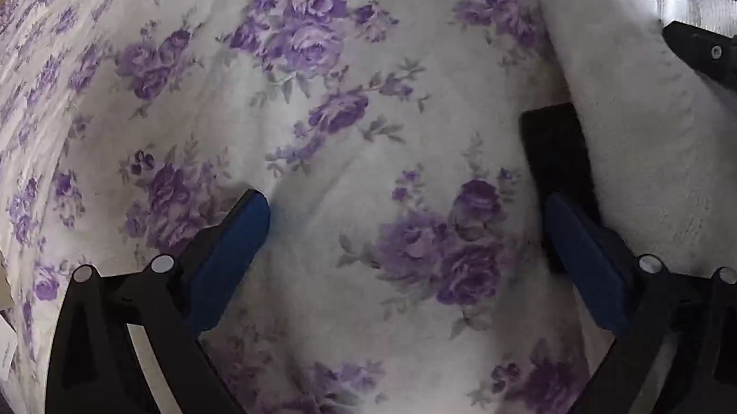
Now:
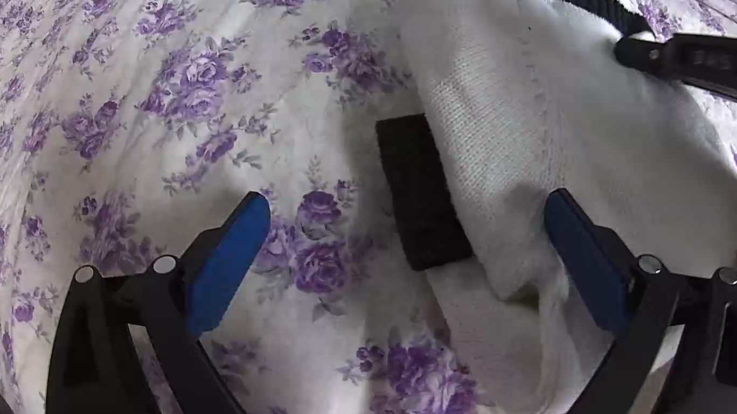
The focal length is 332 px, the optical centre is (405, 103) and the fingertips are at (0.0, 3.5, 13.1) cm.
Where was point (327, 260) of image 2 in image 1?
[480, 265]
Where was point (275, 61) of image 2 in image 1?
[416, 5]
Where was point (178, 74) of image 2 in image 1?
[280, 4]
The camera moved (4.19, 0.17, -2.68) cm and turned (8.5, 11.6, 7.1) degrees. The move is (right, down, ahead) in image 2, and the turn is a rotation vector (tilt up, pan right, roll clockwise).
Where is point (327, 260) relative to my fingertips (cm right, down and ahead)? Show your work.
Match in image 1: (480, 265)
Lens distortion: too large to triangulate
Depth ≈ 11.4 cm
Right of the camera ≈ -3.0 cm
Down from the camera ≈ 6.0 cm
Offset = (right, down, depth) − fingertips = (-3.0, 6.0, 11.4) − (0.0, 3.5, 13.1) = (-3.0, 2.5, -1.7) cm
Between the fingers? no
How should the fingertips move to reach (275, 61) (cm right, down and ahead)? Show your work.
Match in image 1: (416, 5)
Lens distortion: too large to triangulate
Depth ≈ 16.9 cm
Right of the camera ≈ -7.1 cm
Down from the camera ≈ -2.3 cm
Offset = (right, down, depth) − fingertips = (-7.1, -2.3, 16.9) − (0.0, 3.5, 13.1) = (-7.1, -5.8, 3.8) cm
Between the fingers? no
